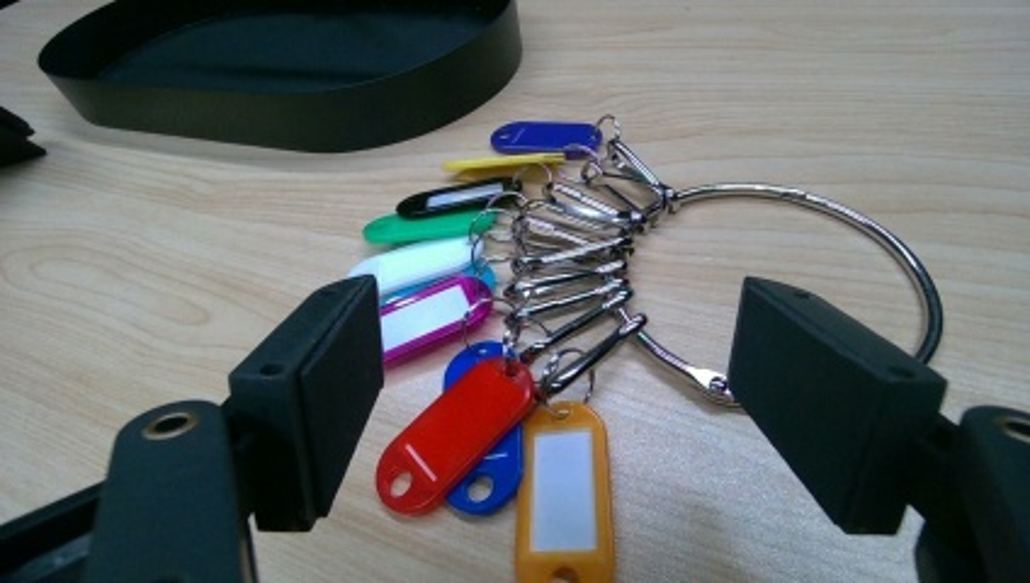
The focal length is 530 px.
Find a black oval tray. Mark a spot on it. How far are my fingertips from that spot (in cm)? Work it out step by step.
Where the fingertips would meet: pixel (555, 331), depth ≈ 11.2 cm
Black oval tray: pixel (302, 76), depth ≈ 29.7 cm
Forward = object depth − fingertip depth = 29.7 − 11.2 = 18.5 cm
Right of the fingertips ≈ -12.8 cm
Down from the fingertips ≈ -13.1 cm
Total distance = √(forward² + right² + down²) = √(18.5² + (-12.8)² + (-13.1)²) = 26.0 cm
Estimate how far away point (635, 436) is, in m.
0.13
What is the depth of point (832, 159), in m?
0.19
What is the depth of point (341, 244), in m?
0.20
